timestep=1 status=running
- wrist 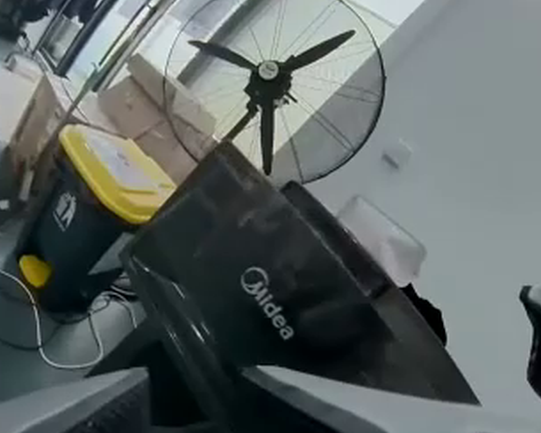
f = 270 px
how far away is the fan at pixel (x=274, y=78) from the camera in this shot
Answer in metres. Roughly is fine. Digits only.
0.91

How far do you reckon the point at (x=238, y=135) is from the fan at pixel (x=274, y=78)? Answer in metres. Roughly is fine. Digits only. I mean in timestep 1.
0.27

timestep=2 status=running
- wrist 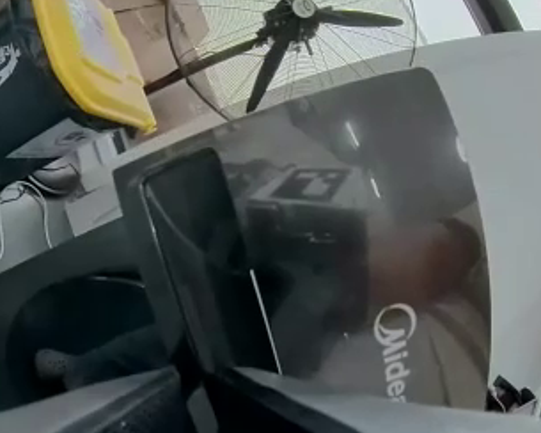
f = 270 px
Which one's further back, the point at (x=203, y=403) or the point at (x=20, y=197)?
point at (x=20, y=197)

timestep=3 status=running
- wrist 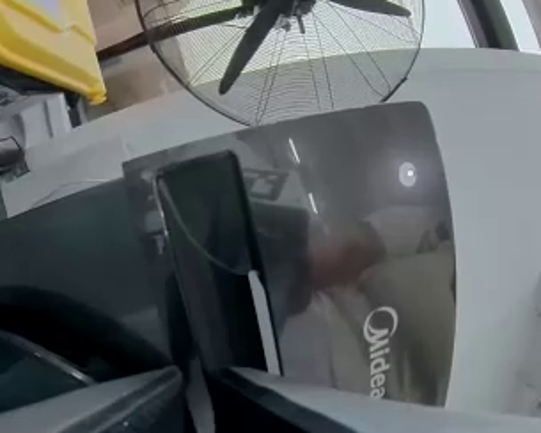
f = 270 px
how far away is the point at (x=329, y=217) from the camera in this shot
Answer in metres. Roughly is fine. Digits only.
0.13

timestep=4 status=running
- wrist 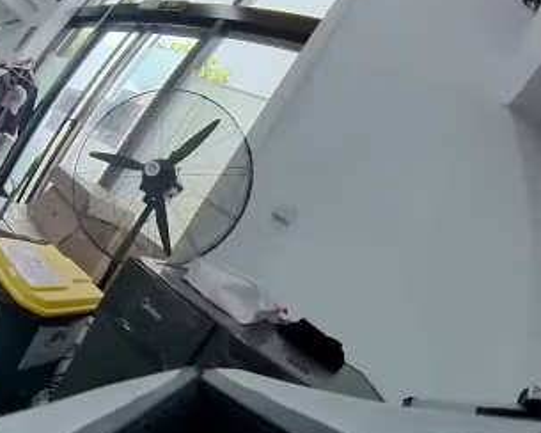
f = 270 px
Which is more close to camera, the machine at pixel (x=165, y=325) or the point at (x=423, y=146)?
machine at pixel (x=165, y=325)

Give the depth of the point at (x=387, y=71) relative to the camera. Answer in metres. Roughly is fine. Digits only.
1.38

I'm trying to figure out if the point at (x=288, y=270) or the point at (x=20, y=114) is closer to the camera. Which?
point at (x=288, y=270)

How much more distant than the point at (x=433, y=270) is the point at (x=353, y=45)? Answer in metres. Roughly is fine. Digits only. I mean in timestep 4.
0.36

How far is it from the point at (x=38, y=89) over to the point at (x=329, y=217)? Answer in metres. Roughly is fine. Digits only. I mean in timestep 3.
0.52

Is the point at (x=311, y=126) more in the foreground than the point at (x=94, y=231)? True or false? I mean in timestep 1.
false

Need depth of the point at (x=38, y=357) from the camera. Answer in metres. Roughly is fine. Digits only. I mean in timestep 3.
0.12

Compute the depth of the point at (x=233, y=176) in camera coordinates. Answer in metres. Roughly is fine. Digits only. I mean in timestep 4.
1.11

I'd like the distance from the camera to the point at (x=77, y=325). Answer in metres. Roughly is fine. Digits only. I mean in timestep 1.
0.77

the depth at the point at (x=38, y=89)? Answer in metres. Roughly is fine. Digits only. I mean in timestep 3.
0.34

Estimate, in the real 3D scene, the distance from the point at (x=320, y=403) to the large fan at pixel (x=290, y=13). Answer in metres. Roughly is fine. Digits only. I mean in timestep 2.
0.92

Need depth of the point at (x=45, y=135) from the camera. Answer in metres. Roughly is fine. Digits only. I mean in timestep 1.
0.82

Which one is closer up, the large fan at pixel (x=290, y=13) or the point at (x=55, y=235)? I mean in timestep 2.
large fan at pixel (x=290, y=13)

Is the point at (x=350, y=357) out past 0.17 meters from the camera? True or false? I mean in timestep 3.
false

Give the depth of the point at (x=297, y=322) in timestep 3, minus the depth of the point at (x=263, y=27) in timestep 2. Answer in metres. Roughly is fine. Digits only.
-0.65

